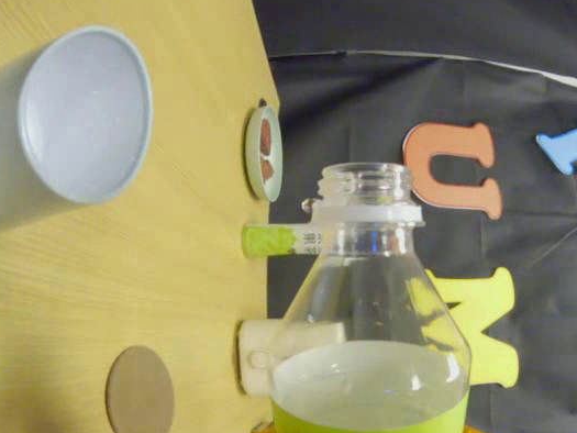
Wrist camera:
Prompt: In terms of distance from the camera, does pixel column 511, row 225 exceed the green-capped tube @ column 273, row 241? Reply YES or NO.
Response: YES

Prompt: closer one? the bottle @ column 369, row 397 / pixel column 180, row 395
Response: The bottle @ column 369, row 397 is closer.

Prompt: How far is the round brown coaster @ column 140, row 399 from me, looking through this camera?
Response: 30.4 centimeters, roughly.

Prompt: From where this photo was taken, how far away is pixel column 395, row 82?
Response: It's about 96.0 centimeters away.

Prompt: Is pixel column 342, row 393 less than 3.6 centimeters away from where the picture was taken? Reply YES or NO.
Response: NO

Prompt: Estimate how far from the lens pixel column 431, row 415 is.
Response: About 7.5 centimeters.

